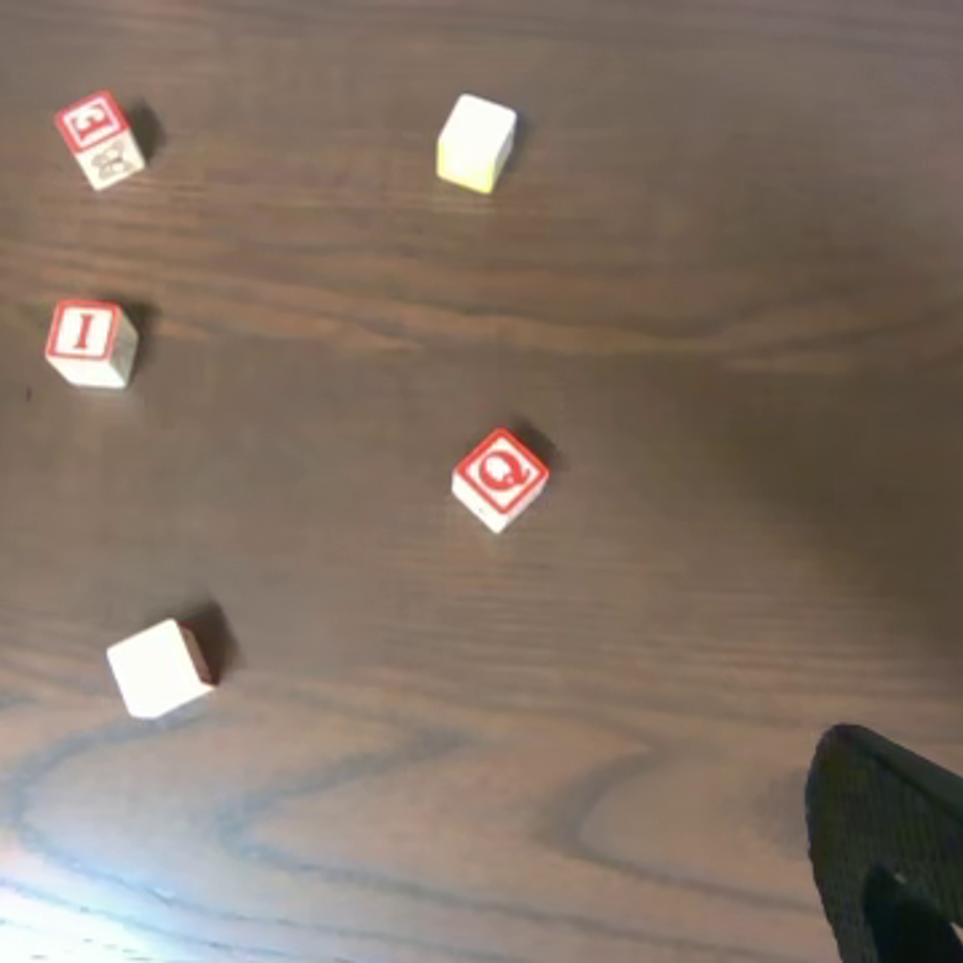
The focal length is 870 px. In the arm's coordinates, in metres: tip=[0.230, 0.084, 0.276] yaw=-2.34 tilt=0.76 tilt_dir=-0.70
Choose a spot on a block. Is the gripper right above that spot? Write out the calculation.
Block: pixel (501, 477)
Spot straight below the gripper: (418, 779)
Gap right in the picture: about 0.038 m
Gap up in the picture: about 0.123 m
Picture right, in the arm's axes = (cos(yaw), sin(yaw)) = (cos(-2.34), sin(-2.34)) = (-0.696, -0.718)
Picture up, in the arm's axes = (-sin(yaw), cos(yaw)) = (0.718, -0.696)
Move = gap right * picture right + gap up * picture up = 0.038 * (-0.696, -0.718) + 0.123 * (0.718, -0.696) = (0.062, -0.113) m
Goal = tip + move = (0.230, 0.084) + (0.062, -0.113) = (0.292, -0.029) m
Distance to move = sqrt(0.062^2 + (-0.113)^2) = 0.129 m
Lined up (within 0.02 m)? 0.129 >= 0.02, so no
